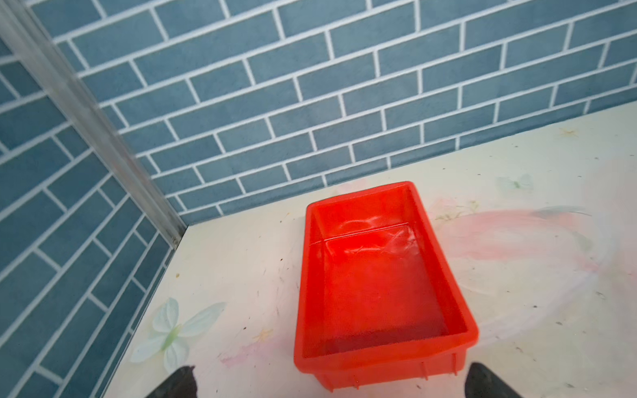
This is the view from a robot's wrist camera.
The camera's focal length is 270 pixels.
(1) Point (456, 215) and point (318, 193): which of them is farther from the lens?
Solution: Depth comparison of point (456, 215) and point (318, 193): the farther is point (318, 193).
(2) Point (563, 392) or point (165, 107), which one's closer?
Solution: Point (165, 107) and point (563, 392) differ in depth, and the closer of them is point (563, 392).
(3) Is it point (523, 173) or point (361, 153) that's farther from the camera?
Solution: In terms of distance to the camera, between point (523, 173) and point (361, 153) the larger belongs to point (361, 153).
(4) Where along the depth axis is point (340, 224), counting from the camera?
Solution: Point (340, 224) appears at a camera distance of 14.3 inches.
